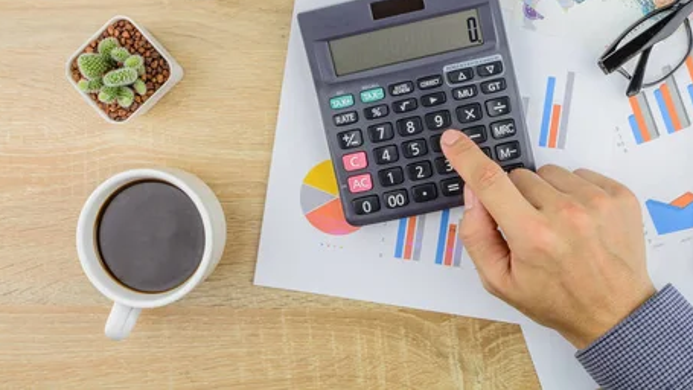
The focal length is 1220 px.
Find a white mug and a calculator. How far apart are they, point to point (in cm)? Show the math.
White mug: pixel (116, 288), depth ≈ 68.4 cm
Calculator: pixel (413, 92), depth ≈ 70.6 cm
Gap across the image ≈ 19.9 cm
Depth gap = 70.6 - 68.4 = 2.2 cm
Straight-line distance = sqrt(gap across the image^2 + depth gap^2) = sqrt(19.9^2 + 2.2^2) = 20.0 cm
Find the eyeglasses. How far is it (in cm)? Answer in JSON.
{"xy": [675, 15], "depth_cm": 71.5}
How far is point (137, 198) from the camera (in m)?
0.699
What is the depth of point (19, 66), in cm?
72.9
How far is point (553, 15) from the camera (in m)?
0.735
